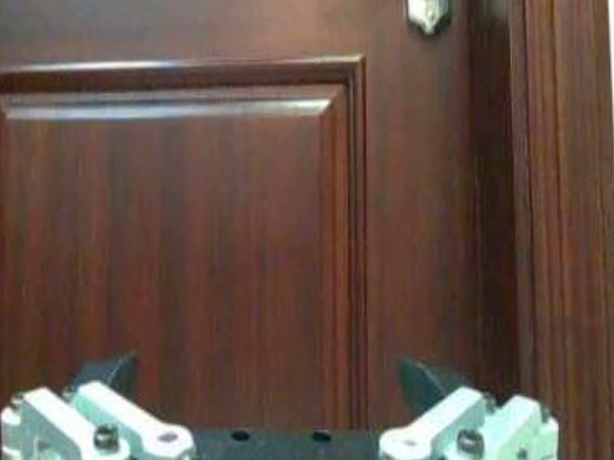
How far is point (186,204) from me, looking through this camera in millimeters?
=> approx. 599 mm
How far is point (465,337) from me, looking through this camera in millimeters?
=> approx. 597 mm
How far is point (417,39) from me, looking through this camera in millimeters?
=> approx. 610 mm
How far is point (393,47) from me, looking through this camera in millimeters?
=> approx. 609 mm
